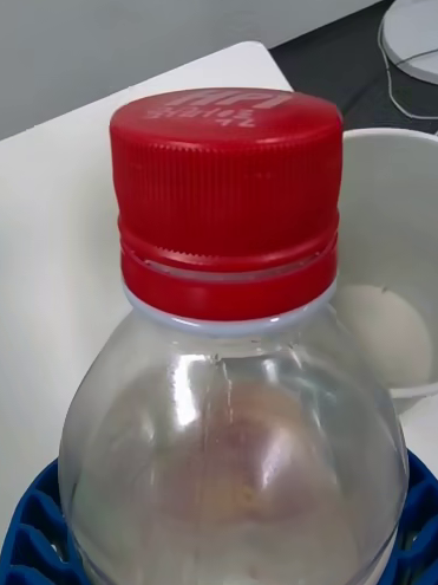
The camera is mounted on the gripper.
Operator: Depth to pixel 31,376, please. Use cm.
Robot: Around 58.8 cm.
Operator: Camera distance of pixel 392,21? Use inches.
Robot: Close to 68.4 in.
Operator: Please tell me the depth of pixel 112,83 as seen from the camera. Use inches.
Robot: It's roughly 67.3 in from the lens.
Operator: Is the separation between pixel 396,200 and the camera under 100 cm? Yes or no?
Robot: Yes
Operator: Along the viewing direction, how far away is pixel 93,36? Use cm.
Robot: 153.2 cm or so.
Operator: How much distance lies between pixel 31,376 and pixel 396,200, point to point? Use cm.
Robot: Around 47.0 cm, point to point.
